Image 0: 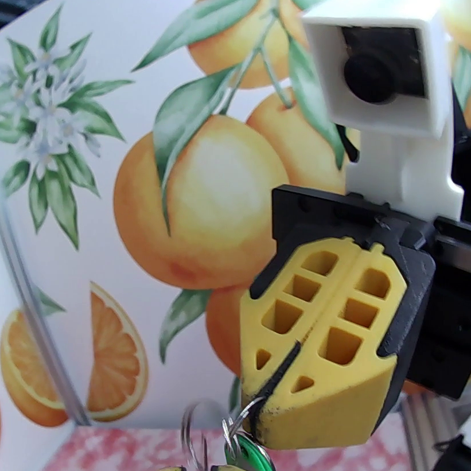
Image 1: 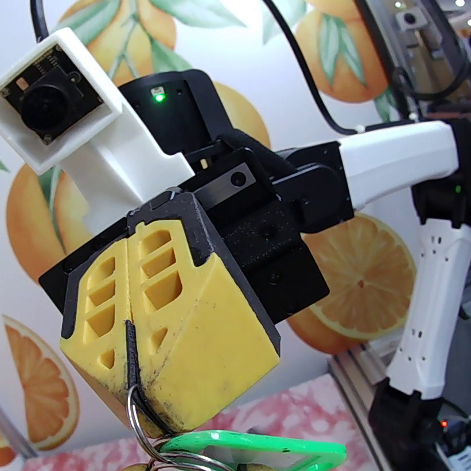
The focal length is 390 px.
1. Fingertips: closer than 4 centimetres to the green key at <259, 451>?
Yes
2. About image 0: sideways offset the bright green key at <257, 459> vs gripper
Right: 2.2 centimetres
